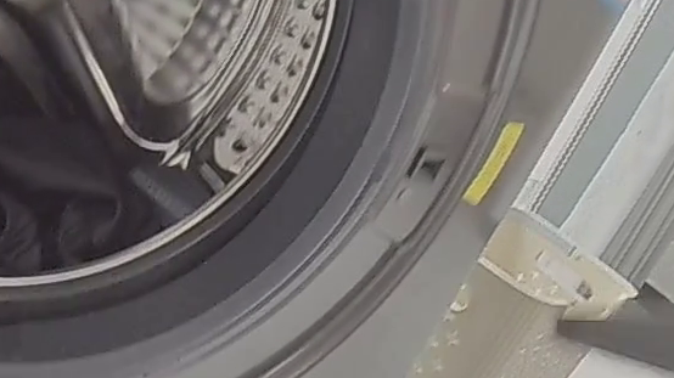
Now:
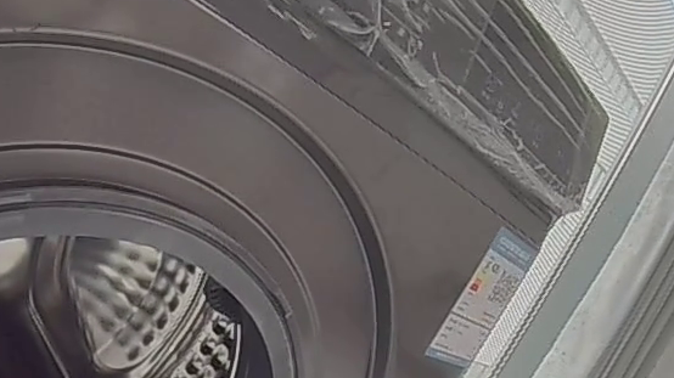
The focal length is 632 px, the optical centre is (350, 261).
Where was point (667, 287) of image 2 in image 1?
out of view
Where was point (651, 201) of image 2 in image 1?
out of view
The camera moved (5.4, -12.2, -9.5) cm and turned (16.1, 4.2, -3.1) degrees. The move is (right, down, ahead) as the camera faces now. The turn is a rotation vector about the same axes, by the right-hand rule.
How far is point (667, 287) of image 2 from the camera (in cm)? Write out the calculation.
Same point in image 1: out of view, so can't triangulate
Depth ≈ 205.6 cm
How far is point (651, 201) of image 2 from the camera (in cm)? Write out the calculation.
Same point in image 1: out of view, so can't triangulate
Depth ≈ 193.2 cm
